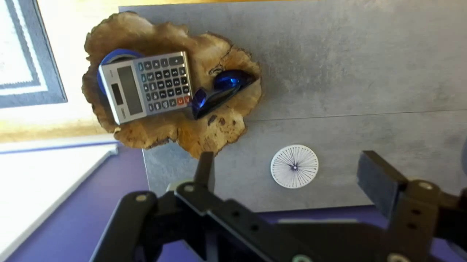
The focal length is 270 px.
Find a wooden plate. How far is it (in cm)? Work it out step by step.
Pixel: (203, 51)
Edges: (88, 68), (251, 111)
Span in pixels = √((251 - 88)² + (111 - 68)²) = 169 px
Actual span ≈ 29.3 cm
Depth = focal length · actual span / span in pixels = 270 · 29.3 / 169 = 46.8 cm
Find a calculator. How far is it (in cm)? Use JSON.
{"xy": [144, 87], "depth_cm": 46.8}
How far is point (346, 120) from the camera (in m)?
0.569
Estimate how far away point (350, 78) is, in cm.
53.8
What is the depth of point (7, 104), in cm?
130.3
